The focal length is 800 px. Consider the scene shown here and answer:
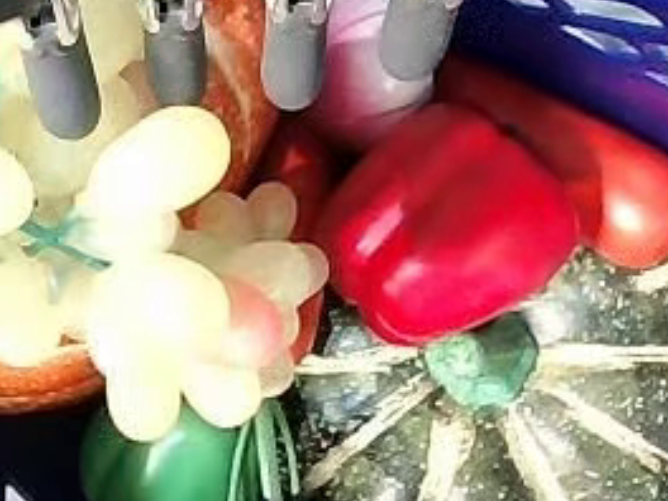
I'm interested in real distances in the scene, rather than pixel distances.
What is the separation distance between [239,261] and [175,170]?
50mm

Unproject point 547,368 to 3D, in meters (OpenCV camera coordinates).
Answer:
(0.081, 0.046, 0.321)

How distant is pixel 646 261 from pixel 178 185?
0.620 feet

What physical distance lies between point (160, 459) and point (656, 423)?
186mm

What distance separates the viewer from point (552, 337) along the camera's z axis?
32.1cm

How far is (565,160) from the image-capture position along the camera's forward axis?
29.9 centimetres

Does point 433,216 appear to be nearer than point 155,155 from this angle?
No

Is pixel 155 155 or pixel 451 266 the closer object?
pixel 155 155

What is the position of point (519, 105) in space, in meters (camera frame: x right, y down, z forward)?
(0.065, -0.052, 0.301)

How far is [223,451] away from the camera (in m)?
0.29

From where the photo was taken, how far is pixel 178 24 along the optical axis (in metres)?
0.16

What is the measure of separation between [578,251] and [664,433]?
0.07 meters

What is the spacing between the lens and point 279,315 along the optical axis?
23.0cm

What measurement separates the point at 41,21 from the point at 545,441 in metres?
0.25

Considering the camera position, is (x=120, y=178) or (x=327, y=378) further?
(x=327, y=378)

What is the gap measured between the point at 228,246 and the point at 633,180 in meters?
0.15

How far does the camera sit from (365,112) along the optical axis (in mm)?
288

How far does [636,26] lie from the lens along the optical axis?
8.87 inches

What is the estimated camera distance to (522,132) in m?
0.30

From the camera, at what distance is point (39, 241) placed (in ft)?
0.66

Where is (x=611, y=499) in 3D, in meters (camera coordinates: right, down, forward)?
(0.104, 0.095, 0.318)
